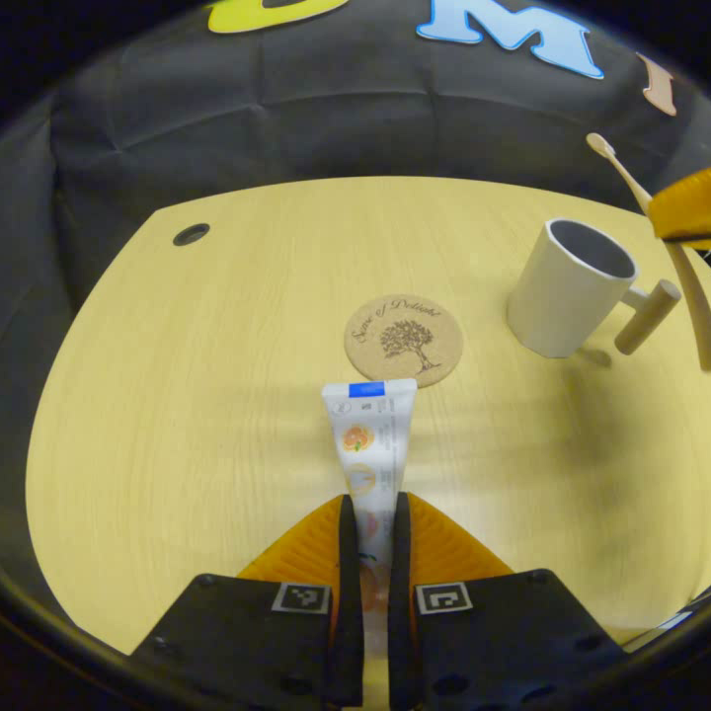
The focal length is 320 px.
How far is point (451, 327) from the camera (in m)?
0.261
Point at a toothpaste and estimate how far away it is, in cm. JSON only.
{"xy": [368, 406], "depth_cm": 13.8}
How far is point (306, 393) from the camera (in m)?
0.225
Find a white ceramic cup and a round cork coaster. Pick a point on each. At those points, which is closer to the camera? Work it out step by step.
White ceramic cup: at (579, 275), depth ≈ 16.6 cm
Round cork coaster: at (403, 337), depth ≈ 25.5 cm
Depths: 16.6 < 25.5
Closer: white ceramic cup
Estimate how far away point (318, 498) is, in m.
0.181
